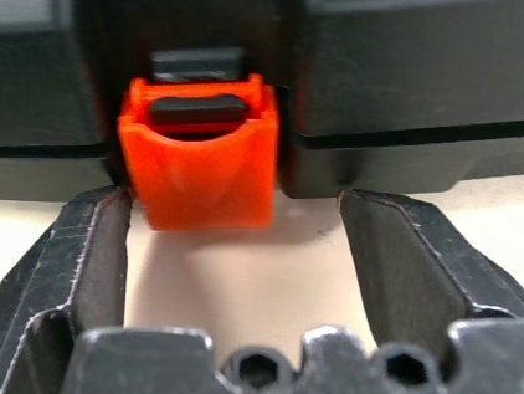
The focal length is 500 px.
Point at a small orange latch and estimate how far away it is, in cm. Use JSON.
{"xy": [198, 139], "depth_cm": 8.7}
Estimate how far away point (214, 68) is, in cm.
8.2
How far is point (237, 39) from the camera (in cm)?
8.0
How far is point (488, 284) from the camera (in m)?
0.07
